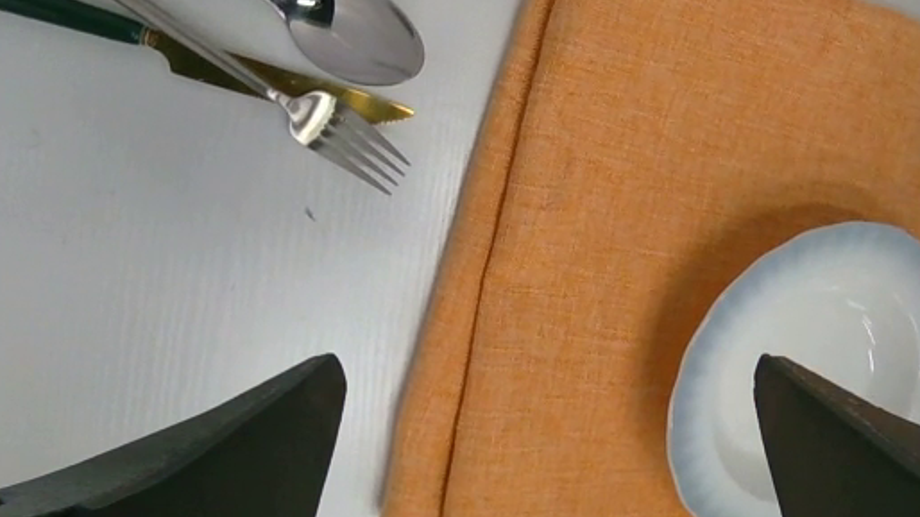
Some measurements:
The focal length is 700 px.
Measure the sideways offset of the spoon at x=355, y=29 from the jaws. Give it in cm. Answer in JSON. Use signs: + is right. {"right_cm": -8.4}
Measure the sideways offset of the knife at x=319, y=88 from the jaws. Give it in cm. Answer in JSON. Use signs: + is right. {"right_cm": -10.5}
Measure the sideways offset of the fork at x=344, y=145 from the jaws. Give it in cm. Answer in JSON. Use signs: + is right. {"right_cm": -9.6}
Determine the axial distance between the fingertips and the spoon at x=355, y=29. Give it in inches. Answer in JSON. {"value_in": 7.7}
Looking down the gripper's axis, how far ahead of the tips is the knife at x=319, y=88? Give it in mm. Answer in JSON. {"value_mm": 190}
